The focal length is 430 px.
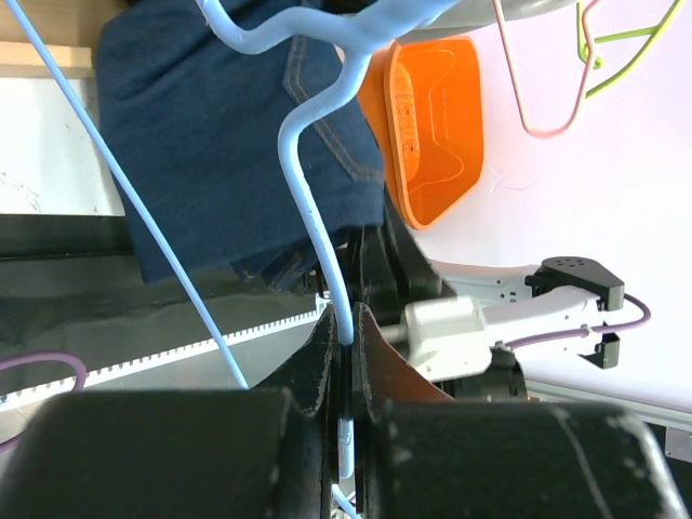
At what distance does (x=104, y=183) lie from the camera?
0.42 m

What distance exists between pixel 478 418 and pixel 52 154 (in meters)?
0.46

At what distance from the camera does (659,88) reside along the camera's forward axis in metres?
0.73

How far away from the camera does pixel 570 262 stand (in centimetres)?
50.1

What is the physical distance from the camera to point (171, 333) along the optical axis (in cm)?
48.5

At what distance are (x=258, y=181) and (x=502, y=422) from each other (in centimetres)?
33.3

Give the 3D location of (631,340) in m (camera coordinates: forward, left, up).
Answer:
(0.773, -0.516, -0.145)

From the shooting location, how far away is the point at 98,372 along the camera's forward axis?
41.9 centimetres

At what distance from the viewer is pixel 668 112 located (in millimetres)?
722

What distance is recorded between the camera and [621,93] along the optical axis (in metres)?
0.76

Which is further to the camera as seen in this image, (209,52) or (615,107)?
(615,107)

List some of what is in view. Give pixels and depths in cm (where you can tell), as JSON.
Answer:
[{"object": "denim", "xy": [216, 141], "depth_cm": 34.5}, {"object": "basket", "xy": [433, 119], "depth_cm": 89.9}, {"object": "blue hanger", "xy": [302, 187]}]

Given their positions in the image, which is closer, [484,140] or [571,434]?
[571,434]

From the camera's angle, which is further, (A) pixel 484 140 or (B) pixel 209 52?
(A) pixel 484 140

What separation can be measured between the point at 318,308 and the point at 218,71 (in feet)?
1.46

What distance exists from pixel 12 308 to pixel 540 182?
2.784 feet

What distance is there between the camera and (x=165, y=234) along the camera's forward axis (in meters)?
0.36

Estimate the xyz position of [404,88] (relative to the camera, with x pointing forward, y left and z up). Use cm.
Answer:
(86.8, -10.8, 35.7)
